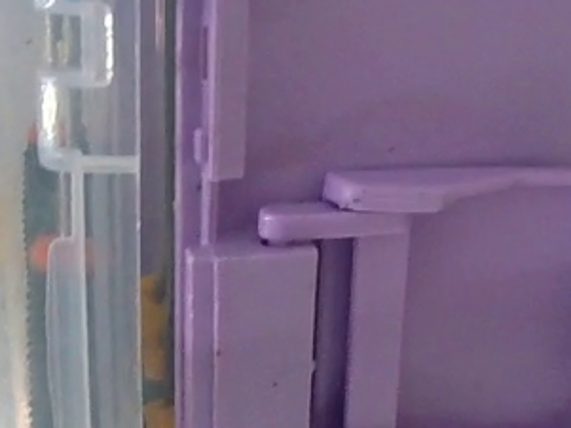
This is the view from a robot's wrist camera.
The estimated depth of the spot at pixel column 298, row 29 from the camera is 10 cm.
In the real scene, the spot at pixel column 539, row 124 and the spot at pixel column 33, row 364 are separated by 9 cm, point to point.
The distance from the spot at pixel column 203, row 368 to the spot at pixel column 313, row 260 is 2 cm.
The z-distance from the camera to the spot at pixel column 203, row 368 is 10 cm.
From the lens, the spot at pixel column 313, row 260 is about 10 cm away.
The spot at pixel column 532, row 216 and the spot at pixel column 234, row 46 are 5 cm apart.
